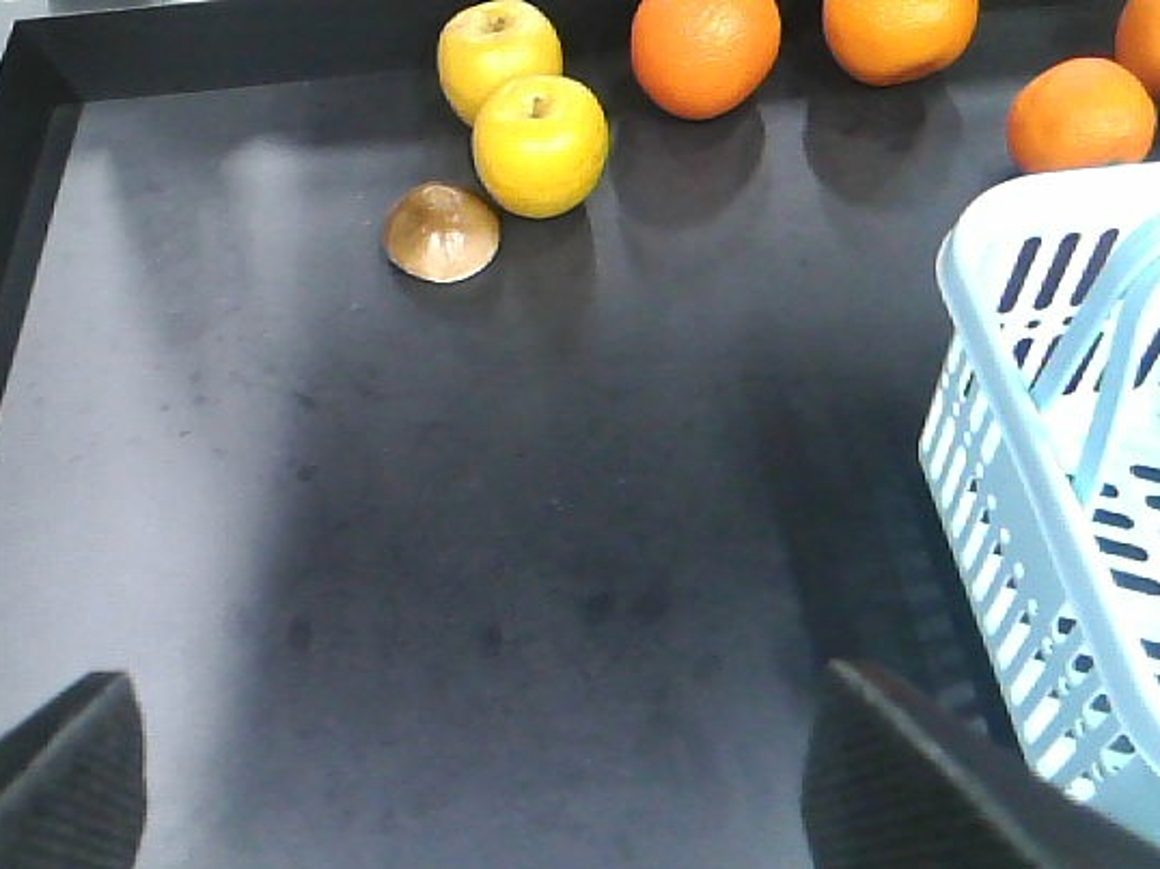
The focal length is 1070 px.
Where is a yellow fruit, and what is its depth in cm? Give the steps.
Location: (540, 139)
Edge pixels: (540, 76), (540, 216)
Apparent size = 216 - 76 = 140 px
True size ≈ 7.9 cm
Depth = focal length * true size / apparent size = 1070 * 7.9 / 140 = 60.4 cm
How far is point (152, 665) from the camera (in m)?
0.50
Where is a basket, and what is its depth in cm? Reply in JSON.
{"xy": [1096, 290], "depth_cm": 45.6}
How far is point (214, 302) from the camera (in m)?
0.63
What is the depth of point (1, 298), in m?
0.64
